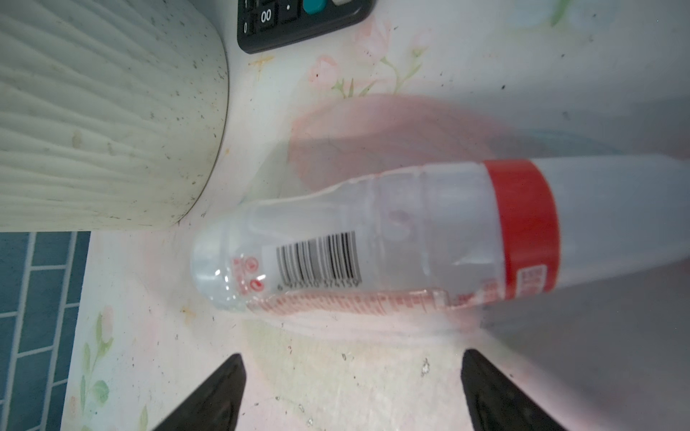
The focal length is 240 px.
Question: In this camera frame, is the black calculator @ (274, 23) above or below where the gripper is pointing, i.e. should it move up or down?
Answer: Up.

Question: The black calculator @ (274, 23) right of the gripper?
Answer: Nope.

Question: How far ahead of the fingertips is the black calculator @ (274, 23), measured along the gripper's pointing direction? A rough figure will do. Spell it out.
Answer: Fifteen centimetres.

